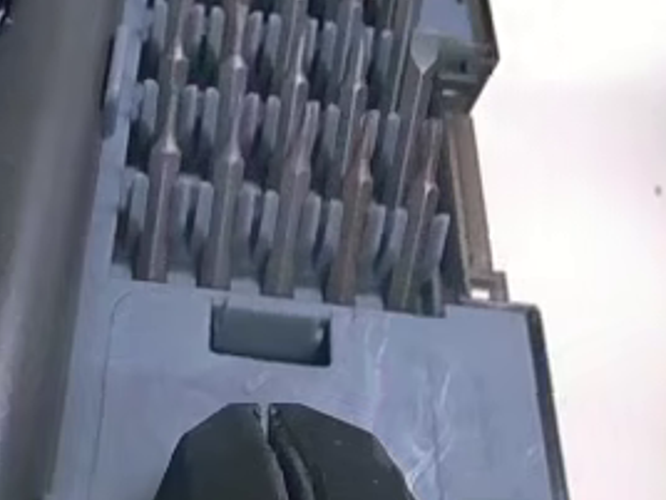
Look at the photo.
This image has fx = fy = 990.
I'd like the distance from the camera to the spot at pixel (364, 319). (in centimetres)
About 11.6 centimetres from the camera.
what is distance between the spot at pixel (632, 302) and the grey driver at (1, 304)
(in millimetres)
Straight line: 98 millimetres.
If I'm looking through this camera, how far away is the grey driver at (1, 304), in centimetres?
About 9.8 centimetres from the camera.
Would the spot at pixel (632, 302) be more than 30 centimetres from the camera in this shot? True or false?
False
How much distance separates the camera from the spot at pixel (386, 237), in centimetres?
Roughly 12.5 centimetres.
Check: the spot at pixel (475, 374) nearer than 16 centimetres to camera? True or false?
True
